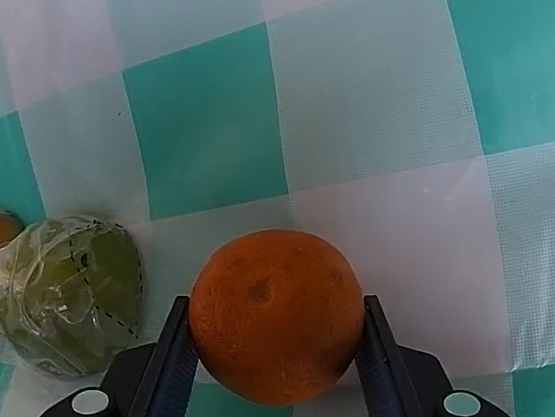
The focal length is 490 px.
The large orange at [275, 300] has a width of 0.039 meters.
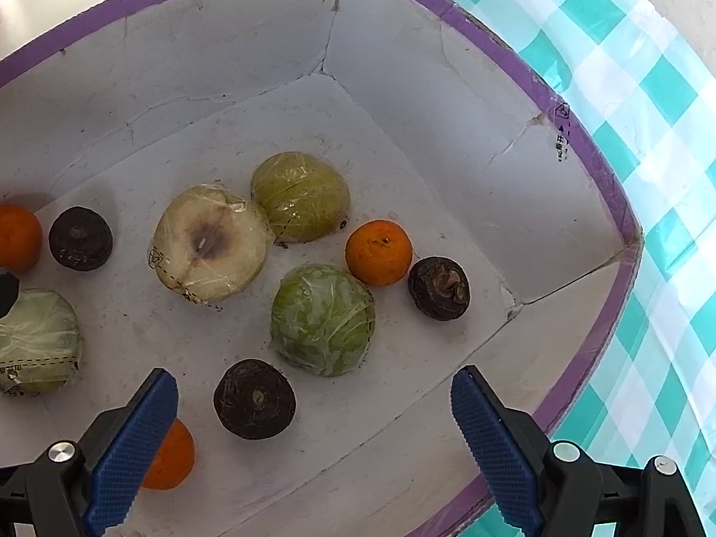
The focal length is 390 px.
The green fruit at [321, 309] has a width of 0.054 meters.
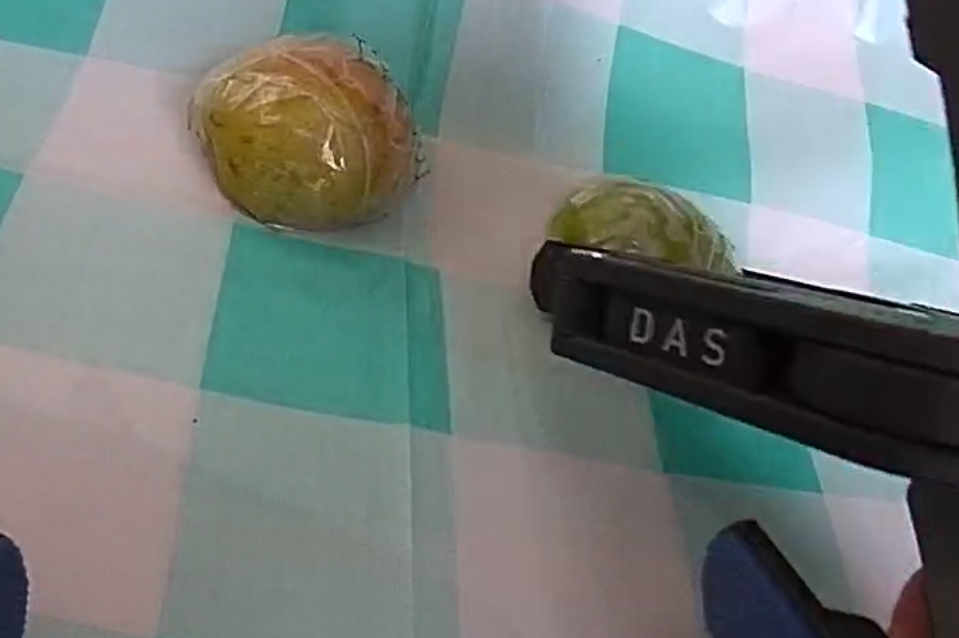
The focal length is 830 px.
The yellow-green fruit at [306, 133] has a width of 0.055 meters.
